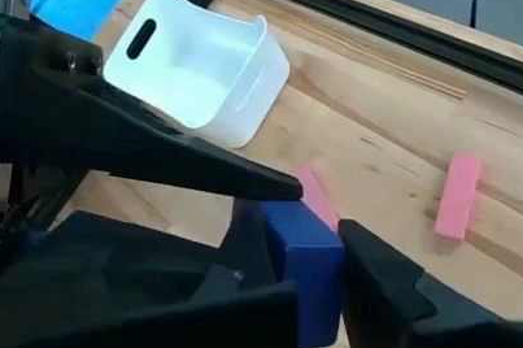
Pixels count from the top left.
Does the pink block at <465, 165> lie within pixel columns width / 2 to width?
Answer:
yes
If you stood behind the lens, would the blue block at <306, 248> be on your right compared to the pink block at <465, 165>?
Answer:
no
